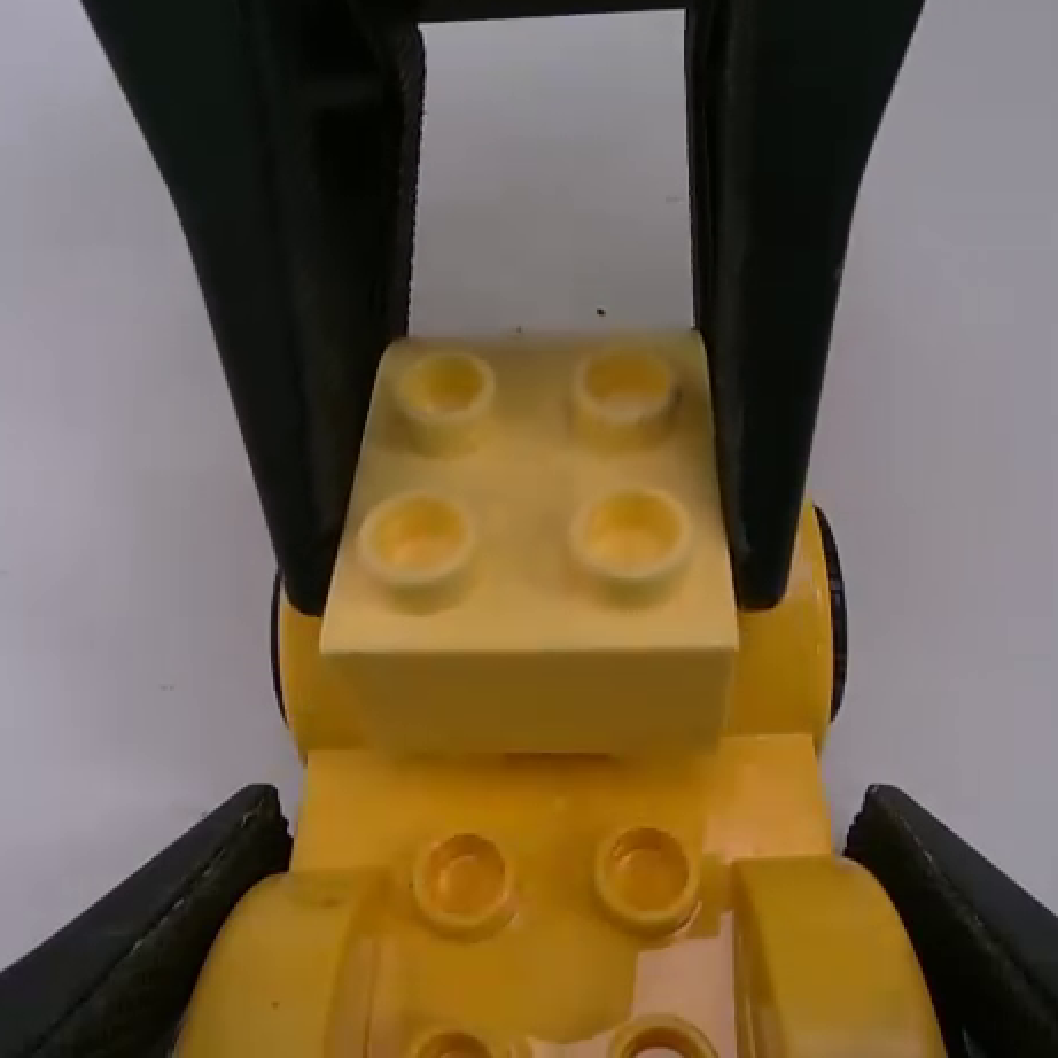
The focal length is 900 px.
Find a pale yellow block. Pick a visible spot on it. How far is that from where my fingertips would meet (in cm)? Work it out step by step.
Where the fingertips would meet: at (561, 841), depth ≈ 9.5 cm
Pale yellow block: at (531, 687), depth ≈ 7.7 cm
Forward = object depth − fingertip depth = 7.7 − 9.5 = -1.8 cm
Right of the fingertips ≈ -0.3 cm
Down from the fingertips ≈ -2.0 cm
Straight-line distance = √(forward² + right² + down²) = √((-1.8)² + (-0.3)² + (-2.0)²) = 2.7 cm
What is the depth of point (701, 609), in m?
0.075
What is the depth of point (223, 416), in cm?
14.9
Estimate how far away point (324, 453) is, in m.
0.077
